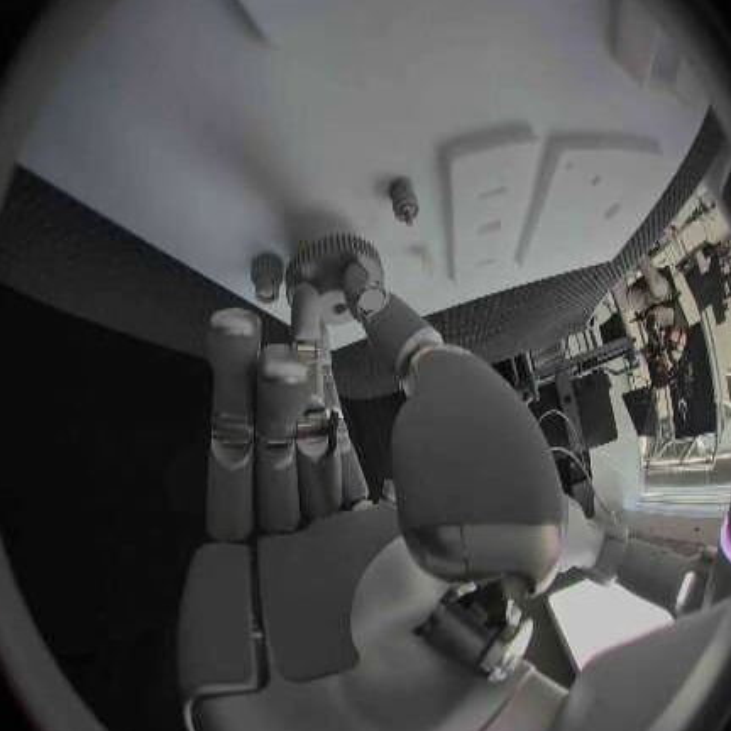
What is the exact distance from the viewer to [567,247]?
154 millimetres

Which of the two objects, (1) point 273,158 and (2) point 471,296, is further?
(2) point 471,296

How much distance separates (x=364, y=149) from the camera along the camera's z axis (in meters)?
0.089

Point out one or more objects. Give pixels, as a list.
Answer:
- small grey gear (325,266)

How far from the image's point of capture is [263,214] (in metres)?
0.108

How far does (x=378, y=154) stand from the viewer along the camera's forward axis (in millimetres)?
92

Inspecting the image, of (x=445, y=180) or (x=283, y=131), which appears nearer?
(x=283, y=131)

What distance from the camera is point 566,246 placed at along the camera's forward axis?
0.152 meters

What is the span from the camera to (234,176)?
0.085 meters

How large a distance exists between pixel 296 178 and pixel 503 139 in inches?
4.06

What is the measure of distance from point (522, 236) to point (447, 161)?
0.095 m

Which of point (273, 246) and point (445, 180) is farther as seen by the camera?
point (273, 246)

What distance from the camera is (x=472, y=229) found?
5.21 inches

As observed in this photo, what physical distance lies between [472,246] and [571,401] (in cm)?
118.4

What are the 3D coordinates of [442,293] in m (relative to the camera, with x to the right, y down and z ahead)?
(0.077, -0.058, 0.217)

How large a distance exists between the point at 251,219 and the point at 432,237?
116mm

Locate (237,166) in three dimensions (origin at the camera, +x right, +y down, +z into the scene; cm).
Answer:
(-5.9, -7.4, 8.1)

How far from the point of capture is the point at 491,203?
113 millimetres
